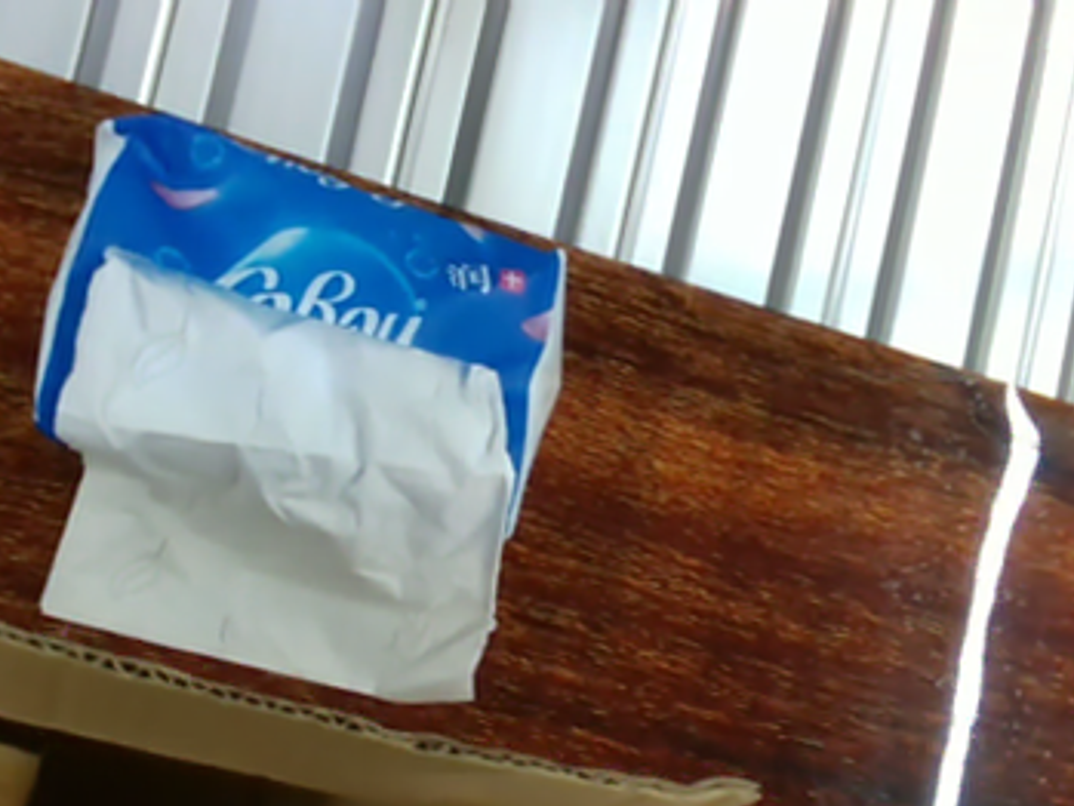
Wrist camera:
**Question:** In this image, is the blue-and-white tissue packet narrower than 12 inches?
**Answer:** yes

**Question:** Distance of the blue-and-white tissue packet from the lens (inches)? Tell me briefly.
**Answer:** I'd say 15.6 inches.

